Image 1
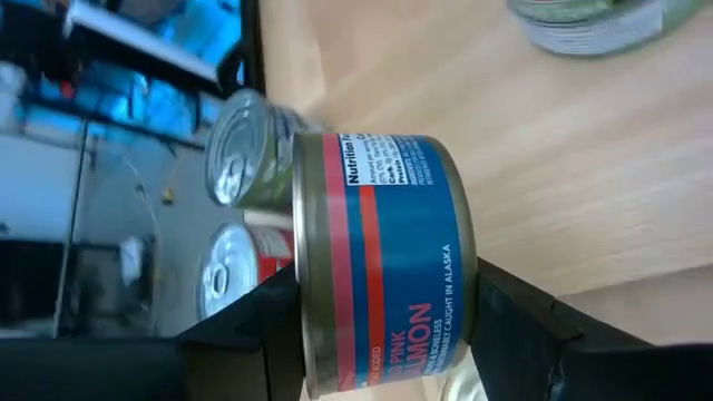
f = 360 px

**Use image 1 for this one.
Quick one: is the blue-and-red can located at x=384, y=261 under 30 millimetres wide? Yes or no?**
No.

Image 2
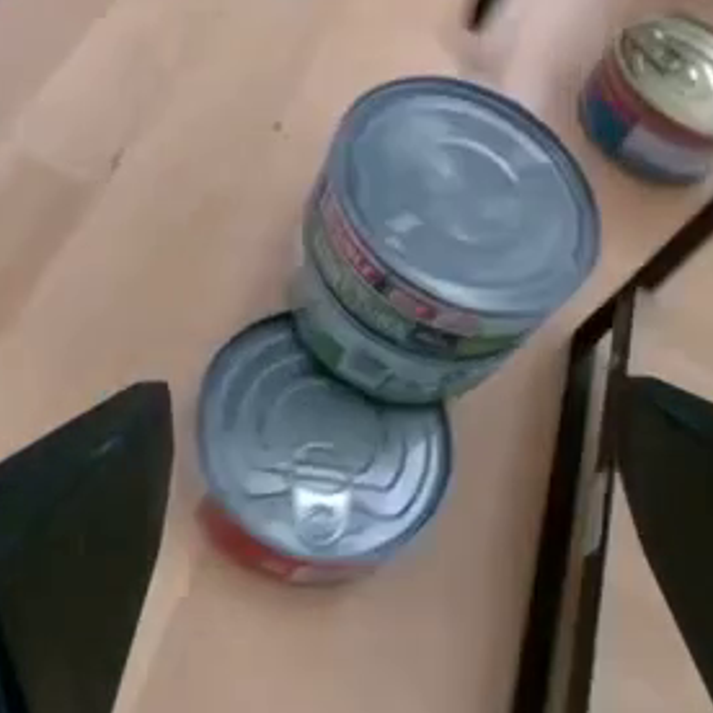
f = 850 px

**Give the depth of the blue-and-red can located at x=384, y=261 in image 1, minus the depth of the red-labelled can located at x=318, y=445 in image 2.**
-181 millimetres.

